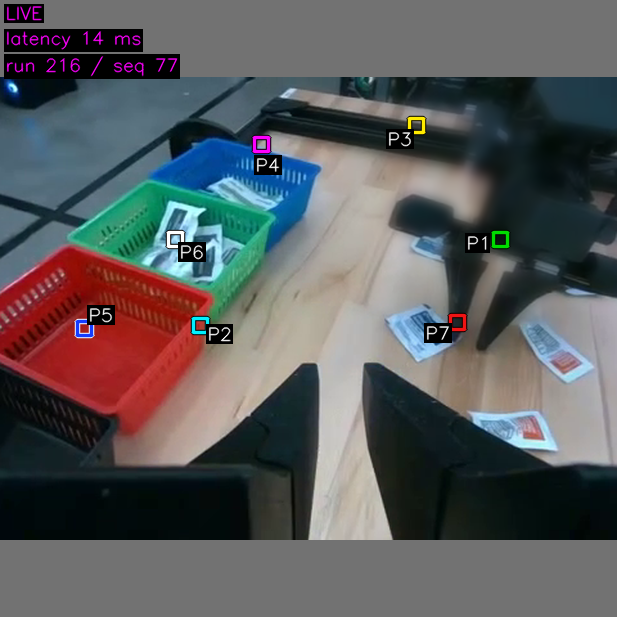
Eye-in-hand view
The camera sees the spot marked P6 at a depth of 40.2 cm.
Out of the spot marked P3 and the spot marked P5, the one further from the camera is the spot marked P3.
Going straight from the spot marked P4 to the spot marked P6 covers 28.4 cm.
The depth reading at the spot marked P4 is 61.7 cm.
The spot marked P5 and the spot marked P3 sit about 54.8 cm from each other.
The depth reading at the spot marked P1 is 32.0 cm.
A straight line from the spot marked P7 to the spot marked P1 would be 7.4 cm long.
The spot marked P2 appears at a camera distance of 30.6 cm.
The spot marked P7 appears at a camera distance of 35.1 cm.
